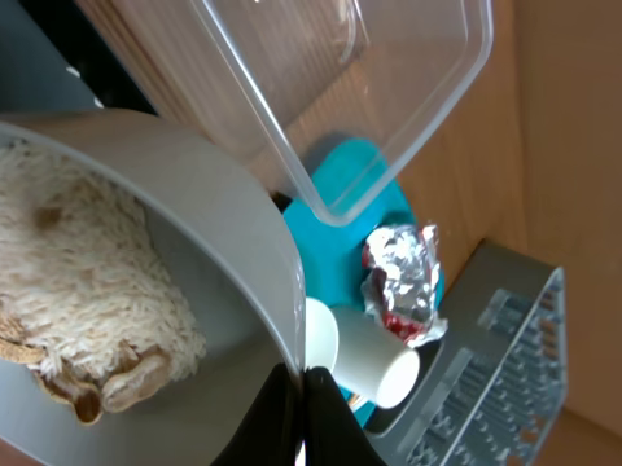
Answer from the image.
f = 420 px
**Question:** which is nearer, the spot at (307,109) or the spot at (306,390)
**Answer:** the spot at (306,390)

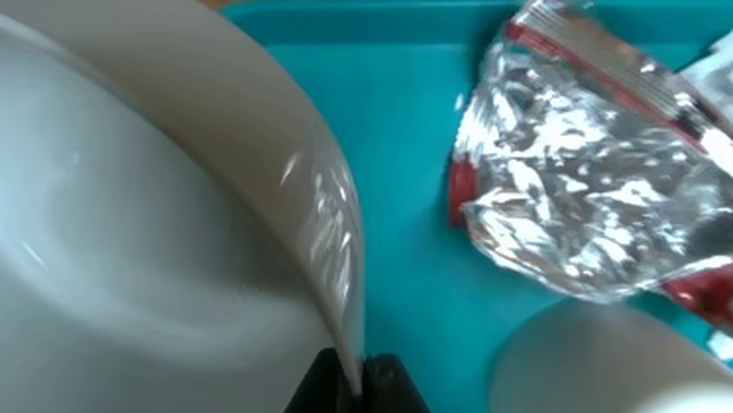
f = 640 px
**Question:** which is nearer, the spot at (535,258) or the spot at (0,107)
**Answer:** the spot at (0,107)

